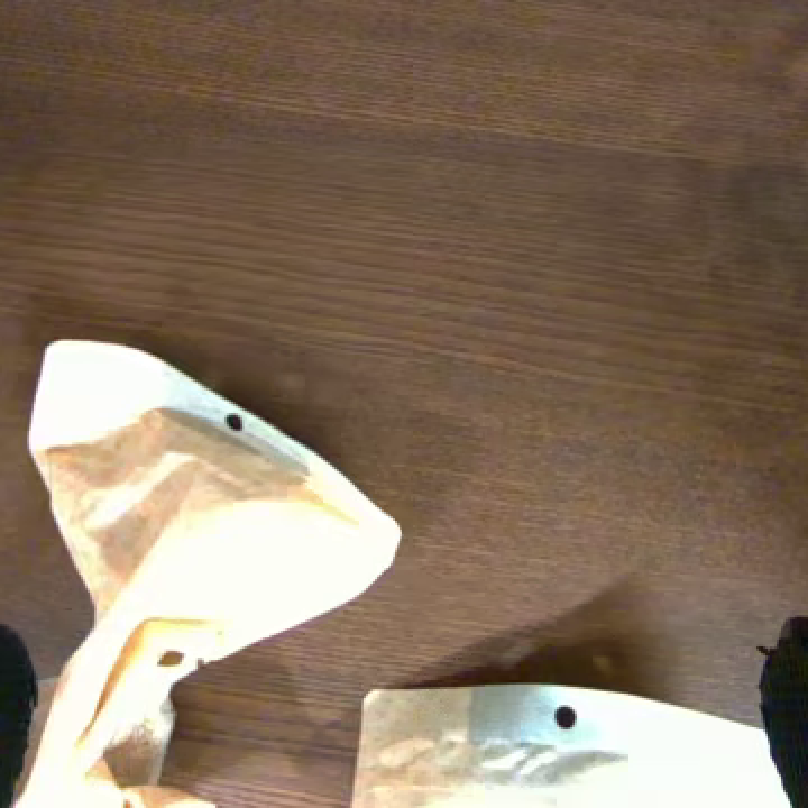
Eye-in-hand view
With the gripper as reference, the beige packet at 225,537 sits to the left.
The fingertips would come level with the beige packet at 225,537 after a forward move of 14 cm.
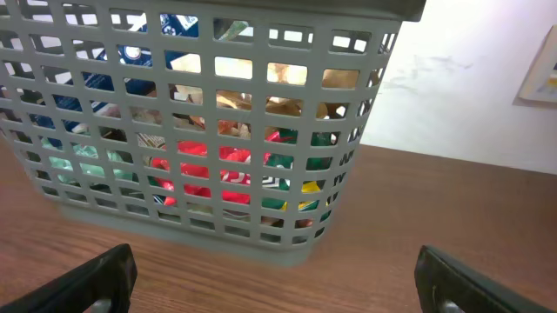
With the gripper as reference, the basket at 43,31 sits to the left.
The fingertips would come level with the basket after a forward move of 13 cm.
